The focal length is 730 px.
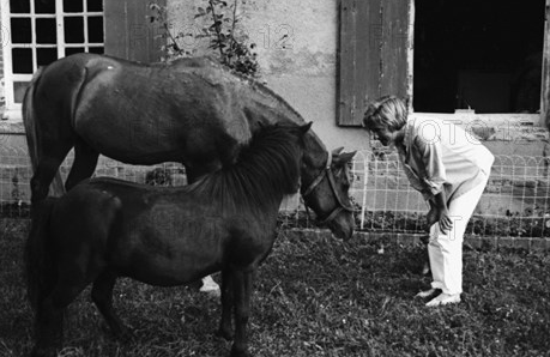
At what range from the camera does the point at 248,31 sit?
7.55 m

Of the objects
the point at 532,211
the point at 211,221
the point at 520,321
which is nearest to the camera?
the point at 211,221

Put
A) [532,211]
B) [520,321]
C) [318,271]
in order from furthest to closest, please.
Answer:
[532,211] > [318,271] > [520,321]

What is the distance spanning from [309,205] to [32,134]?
9.75ft

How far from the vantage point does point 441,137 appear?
17.6 ft

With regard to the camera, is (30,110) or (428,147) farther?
(30,110)

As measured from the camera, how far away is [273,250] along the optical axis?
671 cm

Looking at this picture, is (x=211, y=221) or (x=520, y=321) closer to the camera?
(x=211, y=221)

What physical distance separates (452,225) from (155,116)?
8.22 ft

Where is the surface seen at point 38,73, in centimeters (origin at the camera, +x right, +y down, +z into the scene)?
(-207, -92, 631)

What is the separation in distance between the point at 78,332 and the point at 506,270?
3.56 metres

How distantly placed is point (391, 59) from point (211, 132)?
2.44 m

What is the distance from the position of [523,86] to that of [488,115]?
185 cm

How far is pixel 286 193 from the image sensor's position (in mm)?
4307

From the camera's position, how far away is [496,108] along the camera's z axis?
33.9ft

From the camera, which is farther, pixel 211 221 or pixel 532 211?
pixel 532 211

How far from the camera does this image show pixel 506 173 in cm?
735

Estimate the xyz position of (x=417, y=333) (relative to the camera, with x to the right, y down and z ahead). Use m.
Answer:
(0.93, 1.01, 4.83)

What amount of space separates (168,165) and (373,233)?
2259mm

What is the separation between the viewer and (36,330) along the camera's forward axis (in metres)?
4.14

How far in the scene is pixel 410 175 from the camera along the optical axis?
5376 millimetres

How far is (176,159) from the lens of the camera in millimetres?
6049

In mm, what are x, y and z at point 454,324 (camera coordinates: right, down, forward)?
(1218, 987, 5025)
